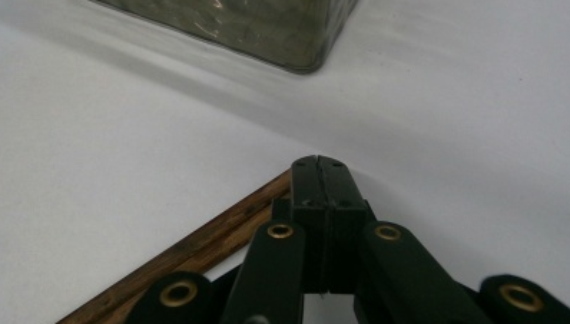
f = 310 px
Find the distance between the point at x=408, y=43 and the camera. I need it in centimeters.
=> 14.4 cm.
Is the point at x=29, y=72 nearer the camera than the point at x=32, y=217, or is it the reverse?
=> The point at x=32, y=217.
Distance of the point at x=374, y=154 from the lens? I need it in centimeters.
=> 12.0 cm.
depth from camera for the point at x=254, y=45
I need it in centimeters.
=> 13.4 cm.
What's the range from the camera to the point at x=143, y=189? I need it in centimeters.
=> 11.6 cm.
